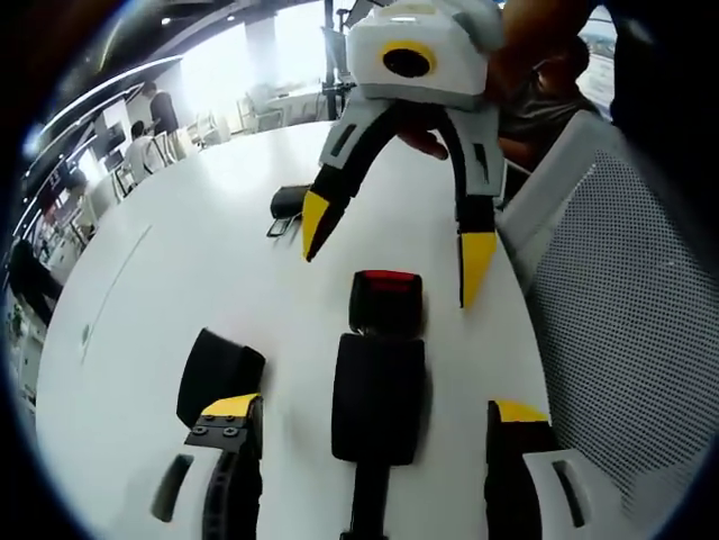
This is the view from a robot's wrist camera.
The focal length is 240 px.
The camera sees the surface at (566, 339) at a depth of 15 centimetres.
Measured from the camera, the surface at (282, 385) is 15 centimetres away.
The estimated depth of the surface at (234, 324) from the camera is 17 centimetres.
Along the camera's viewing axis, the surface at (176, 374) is 14 centimetres out.
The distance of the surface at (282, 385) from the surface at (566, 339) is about 23 centimetres.
